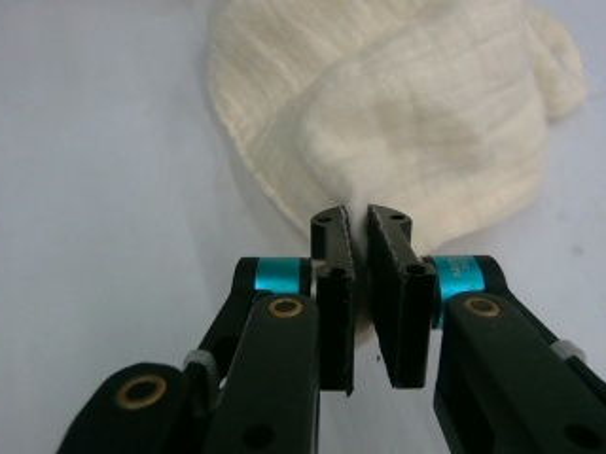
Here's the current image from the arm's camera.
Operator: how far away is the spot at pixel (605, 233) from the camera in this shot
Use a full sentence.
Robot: The spot at pixel (605, 233) is at a depth of 148 mm.
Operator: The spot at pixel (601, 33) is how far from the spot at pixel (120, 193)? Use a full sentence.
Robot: The distance separating the spot at pixel (120, 193) and the spot at pixel (601, 33) is roughly 244 mm.
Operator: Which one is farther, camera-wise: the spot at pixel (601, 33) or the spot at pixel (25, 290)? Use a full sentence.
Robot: Measured from the camera, the farther of the spot at pixel (601, 33) and the spot at pixel (25, 290) is the spot at pixel (601, 33).
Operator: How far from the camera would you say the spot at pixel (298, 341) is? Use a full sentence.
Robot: Along the camera's viewing axis, the spot at pixel (298, 341) is 61 mm out.
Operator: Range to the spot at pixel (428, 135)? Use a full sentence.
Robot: The spot at pixel (428, 135) sits 149 mm from the camera.
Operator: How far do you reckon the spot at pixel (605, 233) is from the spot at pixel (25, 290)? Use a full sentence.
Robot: Going straight from the spot at pixel (605, 233) to the spot at pixel (25, 290) covers 206 mm.
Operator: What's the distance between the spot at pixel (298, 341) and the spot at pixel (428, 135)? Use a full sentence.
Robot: The distance separating the spot at pixel (298, 341) and the spot at pixel (428, 135) is roughly 111 mm.
